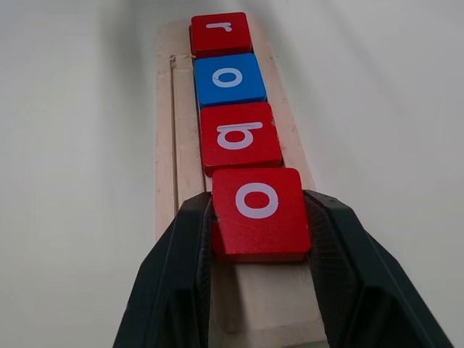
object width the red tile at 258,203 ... 0.028 m
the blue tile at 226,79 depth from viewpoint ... 0.128 m
